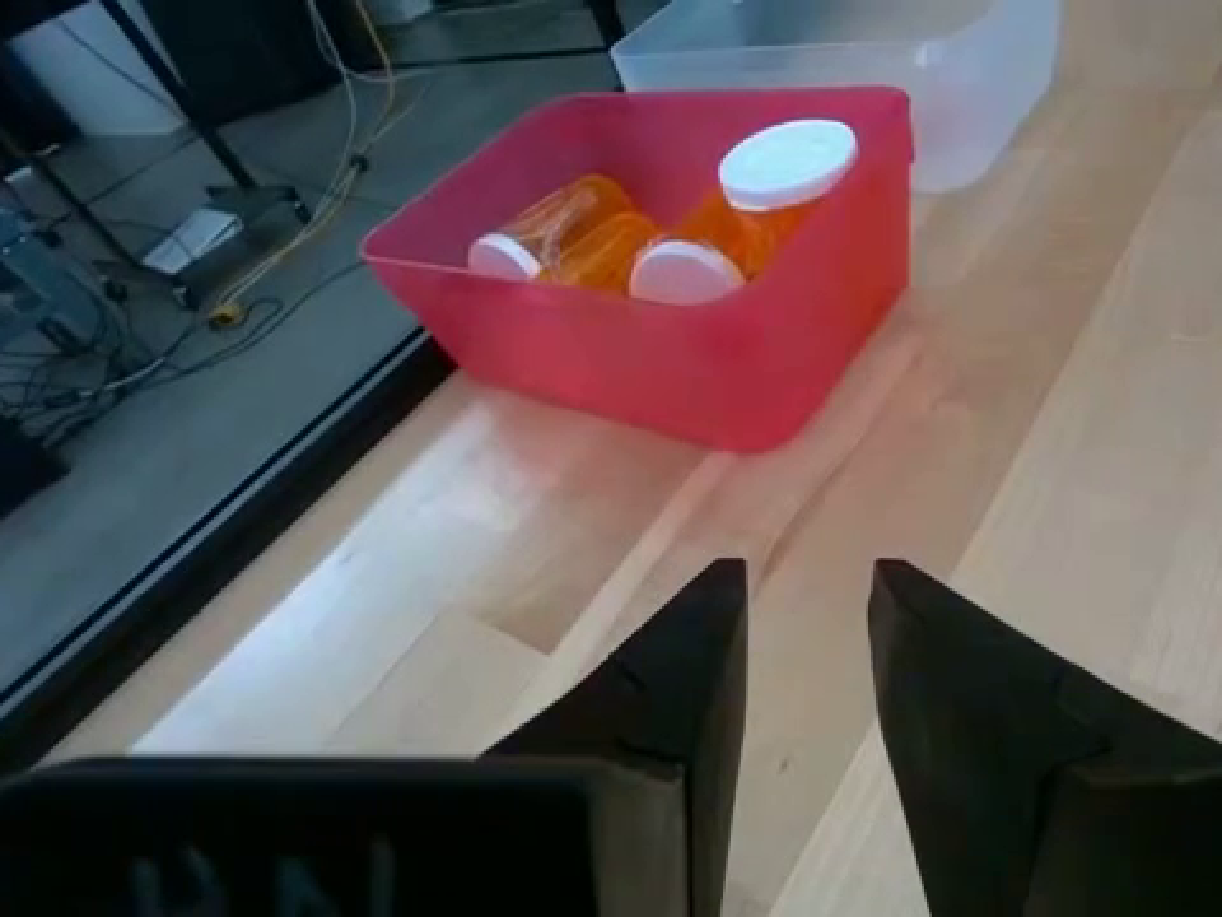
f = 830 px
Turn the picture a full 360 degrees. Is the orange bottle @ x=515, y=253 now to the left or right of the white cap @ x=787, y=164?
left

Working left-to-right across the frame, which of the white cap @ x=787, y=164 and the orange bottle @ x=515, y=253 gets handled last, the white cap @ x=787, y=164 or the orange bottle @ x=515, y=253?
the white cap

